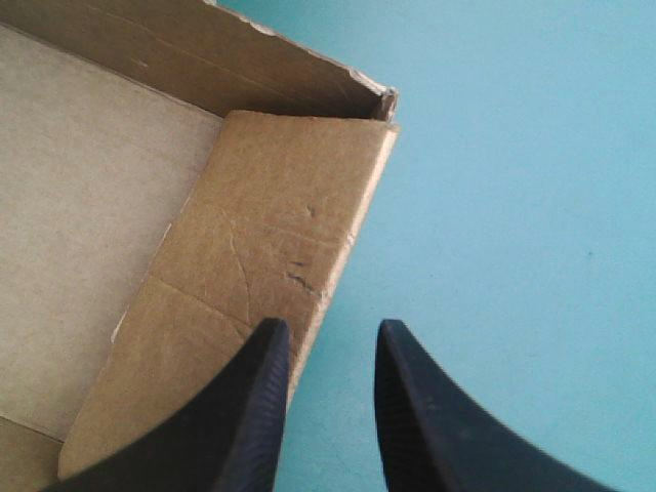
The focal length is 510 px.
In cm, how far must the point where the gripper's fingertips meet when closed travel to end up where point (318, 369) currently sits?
15.5

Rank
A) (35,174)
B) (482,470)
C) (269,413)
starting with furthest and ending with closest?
(35,174)
(269,413)
(482,470)

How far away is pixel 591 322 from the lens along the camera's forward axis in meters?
0.286

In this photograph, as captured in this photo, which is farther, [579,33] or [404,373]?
[579,33]

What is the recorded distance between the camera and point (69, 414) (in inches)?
9.86

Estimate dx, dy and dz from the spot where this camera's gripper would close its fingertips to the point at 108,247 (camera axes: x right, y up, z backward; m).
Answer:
(-0.114, 0.019, -0.139)

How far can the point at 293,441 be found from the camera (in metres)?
0.265

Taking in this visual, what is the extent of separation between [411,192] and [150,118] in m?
0.148

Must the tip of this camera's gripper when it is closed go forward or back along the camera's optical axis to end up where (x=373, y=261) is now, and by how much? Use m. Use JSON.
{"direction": "forward", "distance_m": 0.160}

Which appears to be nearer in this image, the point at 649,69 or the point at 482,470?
the point at 482,470

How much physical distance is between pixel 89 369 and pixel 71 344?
0.015m

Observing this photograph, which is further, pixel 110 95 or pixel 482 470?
pixel 110 95

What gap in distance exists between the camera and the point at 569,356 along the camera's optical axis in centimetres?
28.3

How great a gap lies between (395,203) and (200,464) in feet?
0.765

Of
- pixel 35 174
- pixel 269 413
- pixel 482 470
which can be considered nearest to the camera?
pixel 482 470

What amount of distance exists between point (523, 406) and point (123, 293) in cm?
22.1

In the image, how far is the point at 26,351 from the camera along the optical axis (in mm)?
252

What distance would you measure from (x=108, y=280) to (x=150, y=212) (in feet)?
0.131

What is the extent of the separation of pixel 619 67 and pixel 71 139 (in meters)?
0.312

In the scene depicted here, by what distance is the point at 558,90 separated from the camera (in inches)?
11.84

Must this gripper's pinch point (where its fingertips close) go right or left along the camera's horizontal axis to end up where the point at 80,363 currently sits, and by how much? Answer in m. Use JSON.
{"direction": "left", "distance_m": 0.124}

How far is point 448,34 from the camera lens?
0.301 meters

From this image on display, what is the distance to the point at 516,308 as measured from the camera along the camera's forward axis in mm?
286

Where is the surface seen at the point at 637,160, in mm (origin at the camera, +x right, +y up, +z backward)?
(180, 36, -296)

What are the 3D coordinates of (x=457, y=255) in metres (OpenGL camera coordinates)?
(0.074, -0.019, -0.287)

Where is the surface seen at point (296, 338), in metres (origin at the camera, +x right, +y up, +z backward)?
(-0.008, -0.032, -0.141)

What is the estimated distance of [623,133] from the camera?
29.8cm
